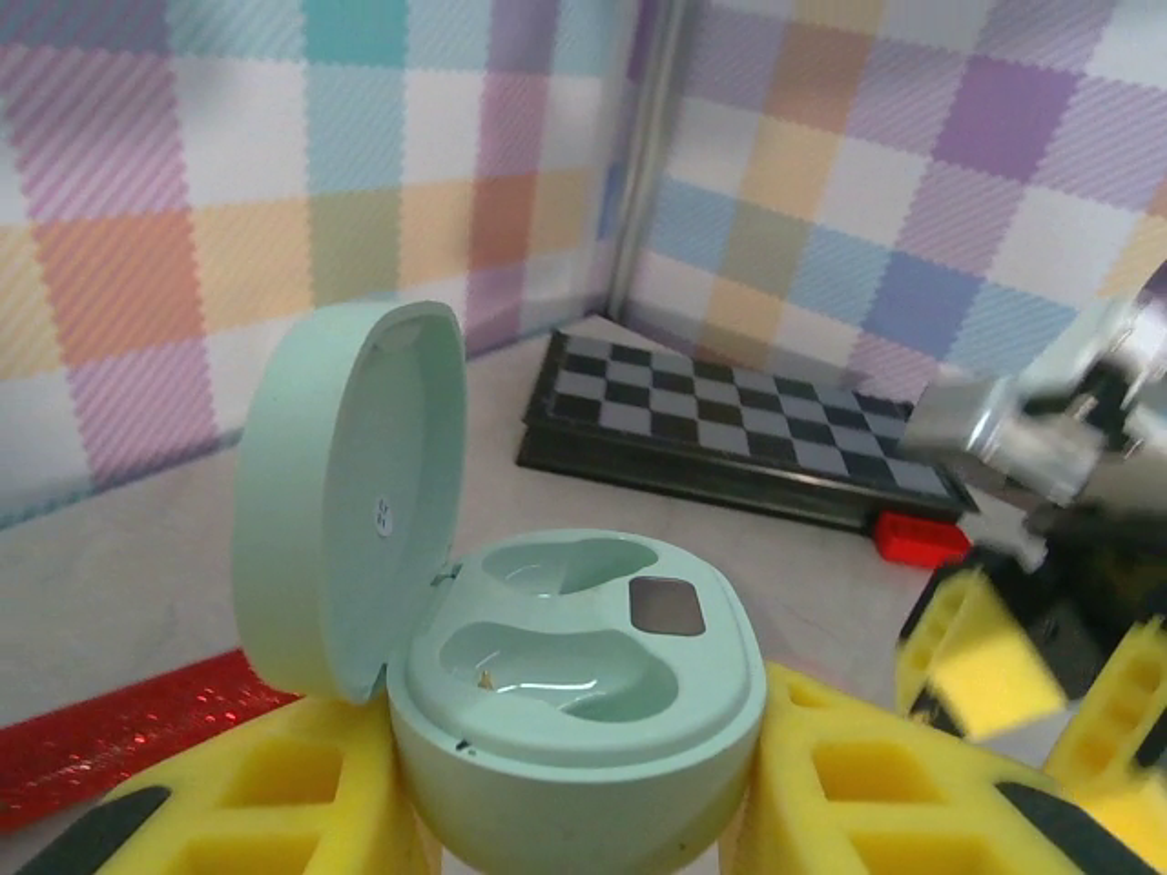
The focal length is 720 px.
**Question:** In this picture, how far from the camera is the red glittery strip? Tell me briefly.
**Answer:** The distance between the lens and the red glittery strip is 11.0 inches.

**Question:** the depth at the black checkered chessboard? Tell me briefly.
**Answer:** The estimated depth of the black checkered chessboard from the camera is 24.0 inches.

